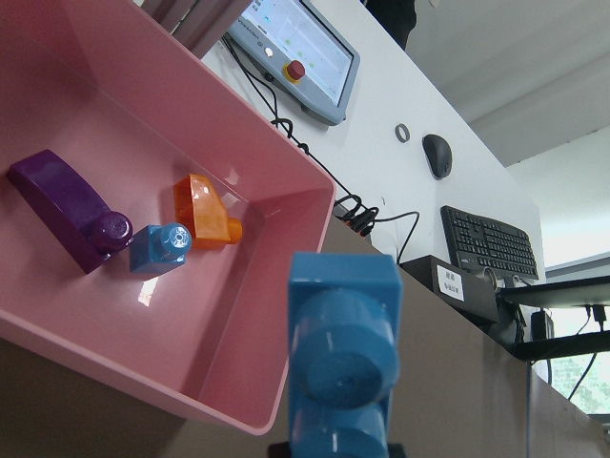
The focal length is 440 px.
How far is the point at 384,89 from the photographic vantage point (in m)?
0.99

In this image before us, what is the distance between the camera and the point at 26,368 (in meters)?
0.30

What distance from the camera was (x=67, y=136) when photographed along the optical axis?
1.202ft

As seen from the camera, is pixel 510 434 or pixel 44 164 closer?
pixel 44 164

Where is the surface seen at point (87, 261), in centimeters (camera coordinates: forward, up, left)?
(33.2, -2.3, 16.3)

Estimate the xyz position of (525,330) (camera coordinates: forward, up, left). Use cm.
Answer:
(107.6, -24.0, -53.5)

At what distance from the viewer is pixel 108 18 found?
344mm

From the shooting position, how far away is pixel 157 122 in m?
0.42

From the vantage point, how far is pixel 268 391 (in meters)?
0.33

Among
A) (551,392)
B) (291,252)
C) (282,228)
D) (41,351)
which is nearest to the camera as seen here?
(41,351)

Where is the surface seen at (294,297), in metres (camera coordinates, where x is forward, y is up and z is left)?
(0.127, -0.019, 0.003)

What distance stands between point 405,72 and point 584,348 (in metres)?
0.73

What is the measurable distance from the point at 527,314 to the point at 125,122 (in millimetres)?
1042

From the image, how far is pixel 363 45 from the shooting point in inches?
38.56

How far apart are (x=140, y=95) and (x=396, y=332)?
1.161 feet

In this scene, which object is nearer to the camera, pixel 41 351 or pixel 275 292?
pixel 41 351

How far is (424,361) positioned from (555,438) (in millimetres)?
425

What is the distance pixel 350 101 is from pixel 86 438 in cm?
73.2

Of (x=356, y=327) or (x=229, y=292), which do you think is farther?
(x=229, y=292)

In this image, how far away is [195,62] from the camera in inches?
14.07

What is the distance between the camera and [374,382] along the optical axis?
0.366 feet

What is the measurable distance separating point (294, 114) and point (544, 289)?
577 mm

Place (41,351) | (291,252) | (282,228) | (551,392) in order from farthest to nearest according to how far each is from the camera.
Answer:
(551,392)
(282,228)
(291,252)
(41,351)
